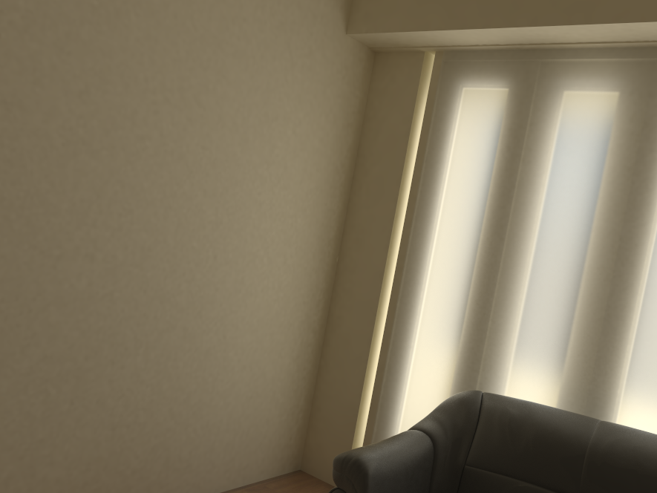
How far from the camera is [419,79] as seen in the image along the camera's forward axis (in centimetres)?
376

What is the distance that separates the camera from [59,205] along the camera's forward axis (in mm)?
2591

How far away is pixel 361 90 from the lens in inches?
155

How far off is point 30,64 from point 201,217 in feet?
3.31

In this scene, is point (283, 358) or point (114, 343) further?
point (283, 358)

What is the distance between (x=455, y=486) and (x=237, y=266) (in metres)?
1.49

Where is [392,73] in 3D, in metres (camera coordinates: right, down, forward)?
(0.38, -1.02, 3.89)

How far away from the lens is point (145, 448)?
10.2ft

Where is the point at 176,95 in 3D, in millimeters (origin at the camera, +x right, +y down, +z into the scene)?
(-669, -664, 2928)

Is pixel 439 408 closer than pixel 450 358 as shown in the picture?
Yes

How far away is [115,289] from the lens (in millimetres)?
2845

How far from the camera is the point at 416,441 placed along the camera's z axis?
9.51 feet

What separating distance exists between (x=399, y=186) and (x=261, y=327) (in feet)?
3.67

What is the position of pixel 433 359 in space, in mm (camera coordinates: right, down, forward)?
(571, 613, 3537)

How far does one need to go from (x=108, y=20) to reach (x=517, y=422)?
2.39m

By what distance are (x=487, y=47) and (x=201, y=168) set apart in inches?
64.1

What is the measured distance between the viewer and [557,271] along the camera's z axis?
3.16 meters

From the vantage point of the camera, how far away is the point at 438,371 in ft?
11.5

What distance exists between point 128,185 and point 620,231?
7.24ft

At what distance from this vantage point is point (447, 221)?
11.7 ft

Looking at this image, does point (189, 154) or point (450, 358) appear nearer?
point (189, 154)

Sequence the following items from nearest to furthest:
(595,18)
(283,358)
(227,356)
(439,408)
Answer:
(595,18) → (439,408) → (227,356) → (283,358)

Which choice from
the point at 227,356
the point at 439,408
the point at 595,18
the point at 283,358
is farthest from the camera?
the point at 283,358
